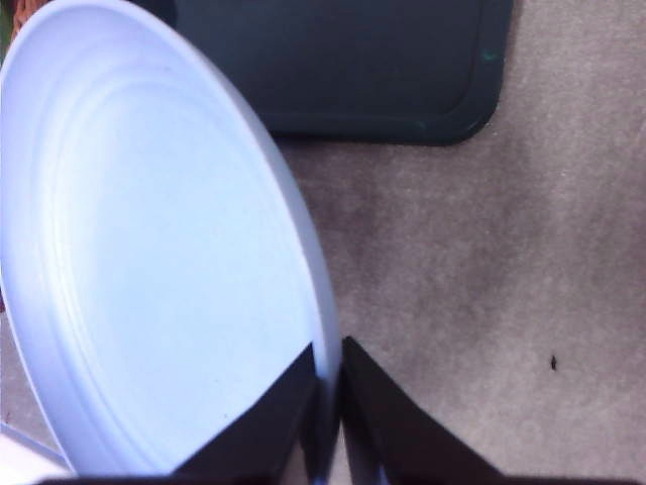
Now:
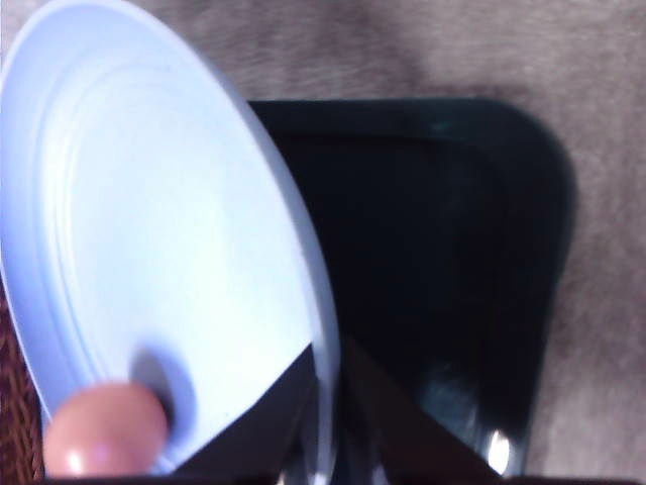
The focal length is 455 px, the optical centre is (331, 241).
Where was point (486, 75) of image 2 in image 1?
out of view
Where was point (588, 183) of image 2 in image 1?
out of view
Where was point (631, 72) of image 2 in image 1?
out of view
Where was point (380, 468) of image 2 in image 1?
on the gripper
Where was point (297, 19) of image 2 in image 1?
out of view
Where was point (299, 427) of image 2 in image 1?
on the gripper
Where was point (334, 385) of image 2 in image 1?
on the gripper
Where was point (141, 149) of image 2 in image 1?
out of view
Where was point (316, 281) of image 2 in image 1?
moved
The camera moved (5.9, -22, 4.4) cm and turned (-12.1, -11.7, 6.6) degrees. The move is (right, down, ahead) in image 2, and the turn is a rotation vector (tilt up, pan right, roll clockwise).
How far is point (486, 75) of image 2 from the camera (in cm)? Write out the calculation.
Same point in image 1: out of view, so can't triangulate
Depth ≈ 11.1 cm
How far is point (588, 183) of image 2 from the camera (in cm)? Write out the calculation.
Same point in image 1: out of view, so can't triangulate
Depth ≈ 10.1 cm
